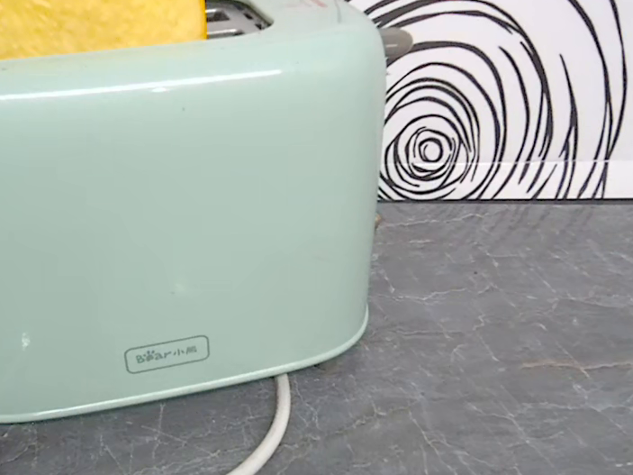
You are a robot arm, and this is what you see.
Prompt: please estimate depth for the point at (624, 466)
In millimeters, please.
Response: Approx. 291 millimeters.

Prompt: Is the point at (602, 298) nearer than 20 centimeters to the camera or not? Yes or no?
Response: No.

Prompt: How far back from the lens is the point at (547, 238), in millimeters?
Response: Approx. 448 millimeters.

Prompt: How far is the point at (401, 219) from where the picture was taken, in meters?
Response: Approx. 0.462 meters.

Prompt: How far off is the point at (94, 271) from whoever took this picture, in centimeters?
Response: Approx. 23.8 centimeters.

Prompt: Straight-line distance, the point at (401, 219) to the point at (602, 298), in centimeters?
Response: Approx. 13.7 centimeters.

